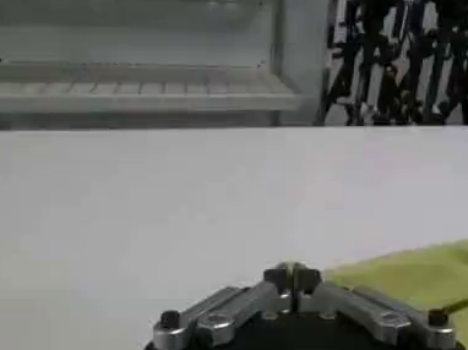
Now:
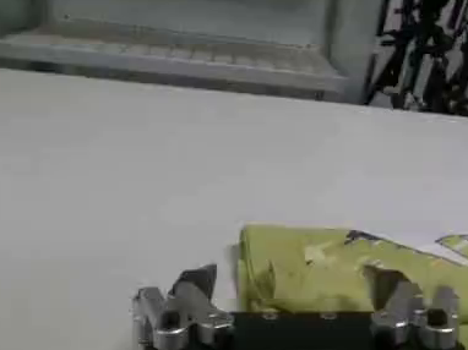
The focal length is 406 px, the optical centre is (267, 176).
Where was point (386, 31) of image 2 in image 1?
[335, 44]
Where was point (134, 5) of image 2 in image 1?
[73, 41]
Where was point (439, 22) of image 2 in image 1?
[383, 32]
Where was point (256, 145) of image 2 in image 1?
[226, 186]
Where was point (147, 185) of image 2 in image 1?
[115, 253]
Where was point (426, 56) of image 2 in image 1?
[375, 66]
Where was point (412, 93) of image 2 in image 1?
[366, 103]
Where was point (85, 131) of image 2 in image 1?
[35, 196]
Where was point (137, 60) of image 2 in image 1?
[84, 100]
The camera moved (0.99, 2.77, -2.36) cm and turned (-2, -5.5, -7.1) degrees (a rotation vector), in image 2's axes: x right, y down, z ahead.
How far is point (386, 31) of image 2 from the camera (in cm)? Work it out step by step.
Same point in image 1: (335, 44)
Lens distortion: small
Without the rotation = (335, 44) rotated by (2, 5.5, 7.1) degrees = (394, 37)
Shift in x = 394 - 386 = 8 px, too small to triangulate
Depth: about 136.1 cm
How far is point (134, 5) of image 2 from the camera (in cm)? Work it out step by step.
Same point in image 1: (73, 41)
Lens distortion: small
Without the rotation = (73, 41) rotated by (2, 5.5, 7.1) degrees = (135, 10)
Shift in y = 10 - 5 = 5 px, too small to triangulate
Depth: about 128.6 cm
